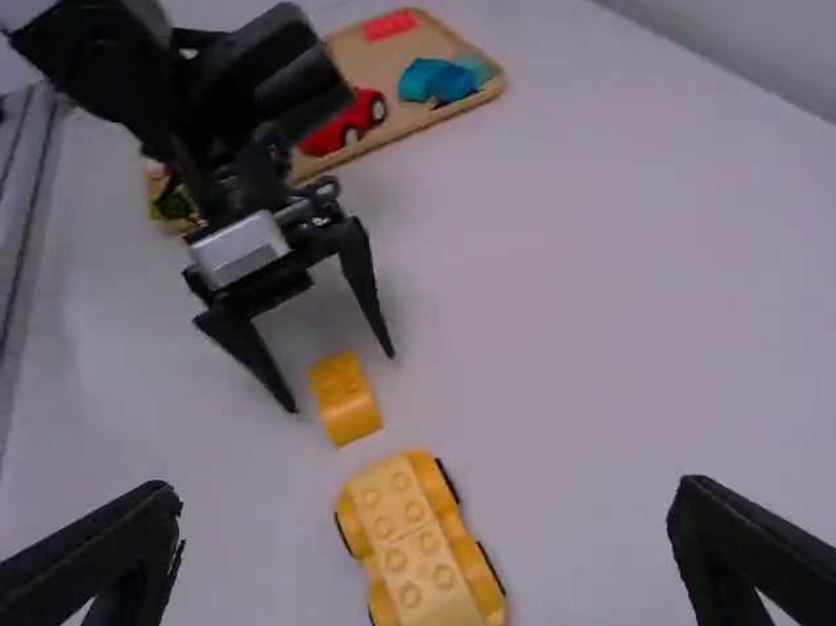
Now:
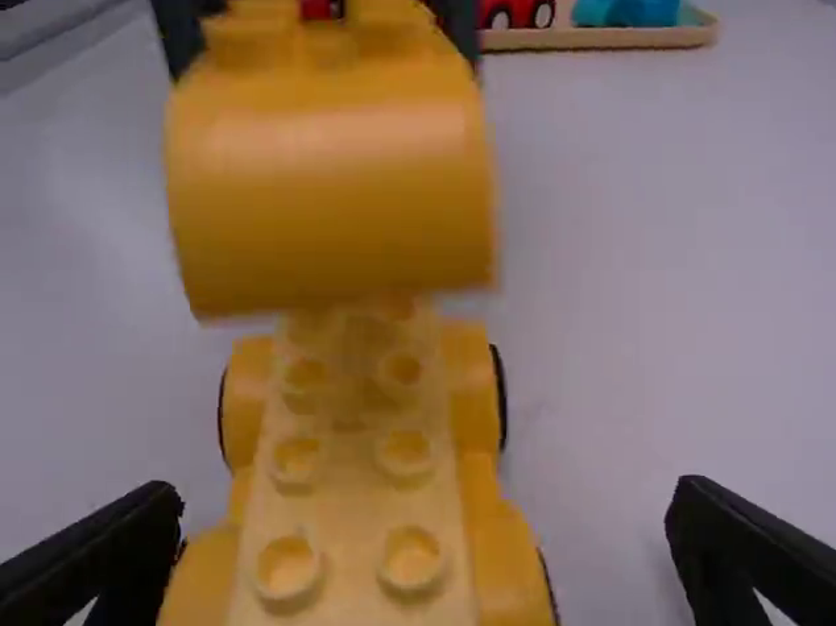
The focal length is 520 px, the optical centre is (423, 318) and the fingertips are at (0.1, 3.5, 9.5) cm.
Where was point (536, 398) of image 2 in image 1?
[466, 461]
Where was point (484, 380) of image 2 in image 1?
[438, 484]
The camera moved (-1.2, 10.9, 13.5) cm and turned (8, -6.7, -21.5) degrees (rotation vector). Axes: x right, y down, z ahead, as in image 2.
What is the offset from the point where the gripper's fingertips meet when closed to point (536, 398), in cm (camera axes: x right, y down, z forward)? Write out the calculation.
Same point in image 1: (466, 461)
Lens distortion: small
Without the rotation = (466, 461) rotated by (-8, 6.7, 21.5) degrees = (457, 561)
Disparity in y = 561 − 398 = 163 px
Pixels from centre = 561 − 318 = 243 px
Depth = (focal length × move down − pixels from centre × move ahead) / disparity = (520 × 10.9 − 243 × 13.5) / 163 = (5668 − 3280.5) / 163 = 2387.5 / 163 = 14.6 cm
Right of the camera = (x − centre x) × depth / focal length = (536 − 423) × 14.6 / 520 = 3.2 cm
Down from the camera = (y − centre y) × depth / focal length = (398 − 318) × 14.6 / 520 = 2.2 cm
From the fingertips = (right, down, depth) − fingertips = (3.2, 2.2, 14.6) − (0.1, 3.5, 9.5) = (3.1, -1.3, 5.1) cm
Between the fingers? no
